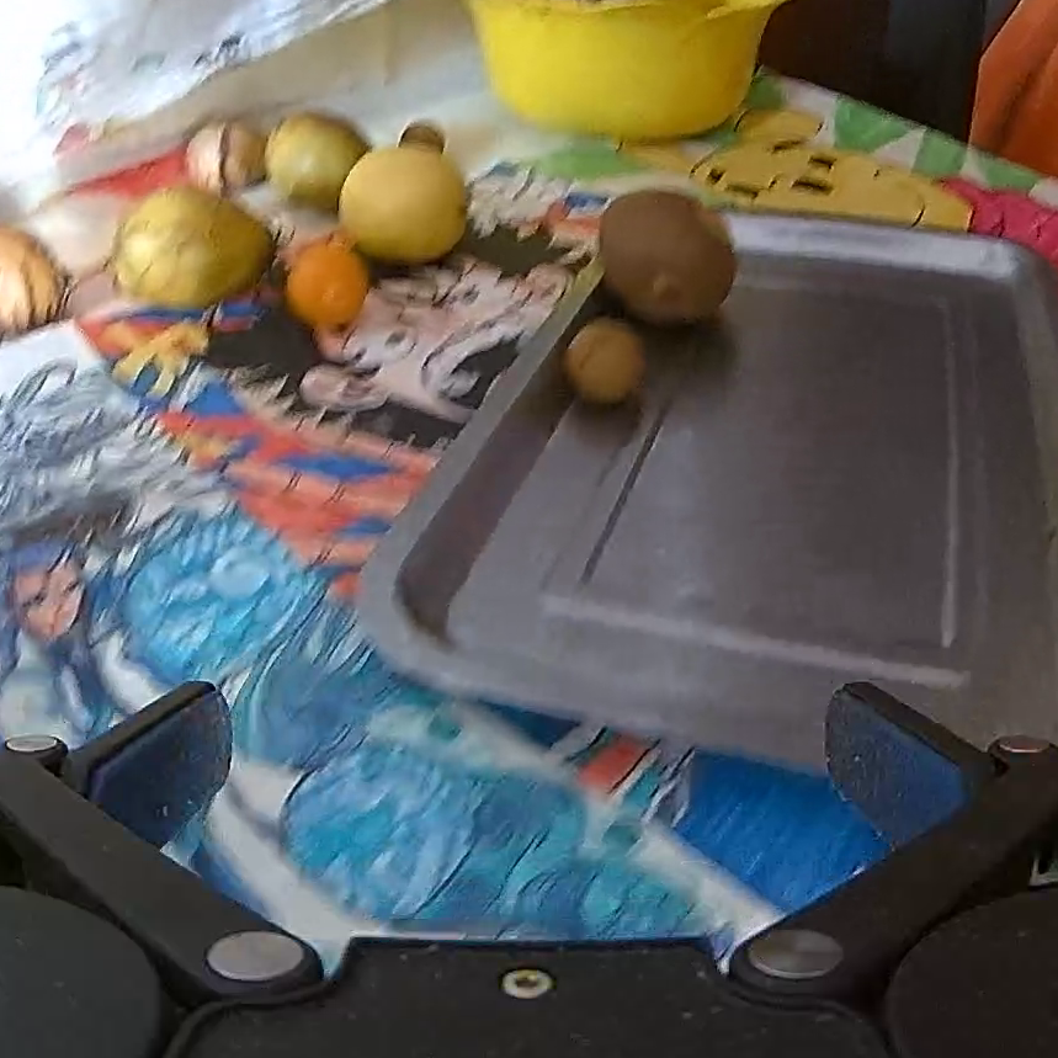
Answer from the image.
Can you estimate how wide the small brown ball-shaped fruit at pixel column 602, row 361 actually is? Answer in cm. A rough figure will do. 3 cm
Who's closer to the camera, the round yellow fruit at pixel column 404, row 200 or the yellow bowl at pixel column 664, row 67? The round yellow fruit
